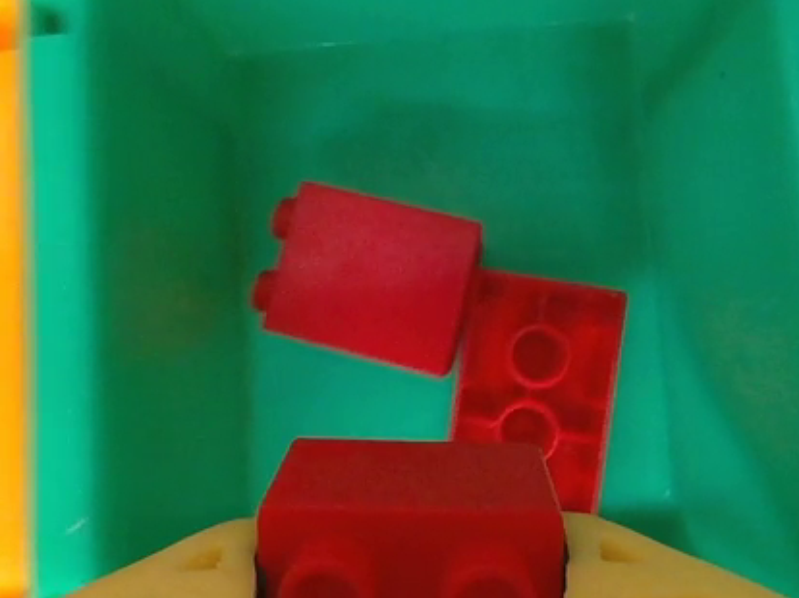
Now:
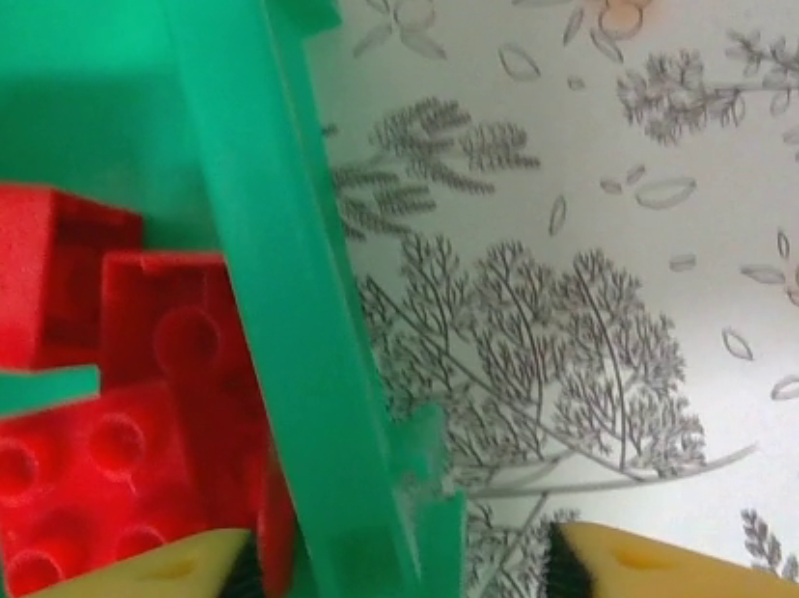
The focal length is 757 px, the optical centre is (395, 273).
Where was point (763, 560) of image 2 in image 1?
out of view
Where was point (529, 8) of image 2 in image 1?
out of view
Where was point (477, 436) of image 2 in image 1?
hidden
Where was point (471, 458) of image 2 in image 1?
hidden
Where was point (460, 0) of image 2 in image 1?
out of view
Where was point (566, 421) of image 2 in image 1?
out of view
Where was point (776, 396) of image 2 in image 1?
out of view
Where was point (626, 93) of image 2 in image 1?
out of view
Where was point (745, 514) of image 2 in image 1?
out of view
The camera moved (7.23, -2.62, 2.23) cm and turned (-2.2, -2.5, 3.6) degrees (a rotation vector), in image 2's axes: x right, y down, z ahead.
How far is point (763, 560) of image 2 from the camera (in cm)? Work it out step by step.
Same point in image 1: out of view, so can't triangulate
Depth ≈ 14.0 cm
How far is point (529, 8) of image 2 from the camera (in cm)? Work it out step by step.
Same point in image 1: out of view, so can't triangulate
Depth ≈ 15.2 cm
